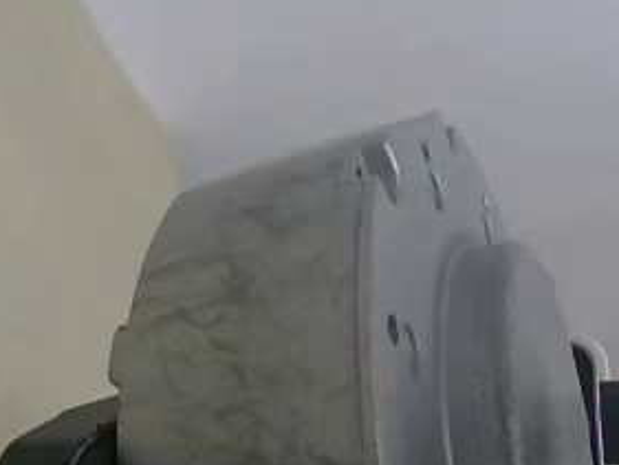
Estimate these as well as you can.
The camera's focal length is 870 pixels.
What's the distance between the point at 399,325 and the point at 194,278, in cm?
2.0cm.
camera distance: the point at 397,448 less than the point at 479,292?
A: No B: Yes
B
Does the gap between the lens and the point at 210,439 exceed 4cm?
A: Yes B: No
A
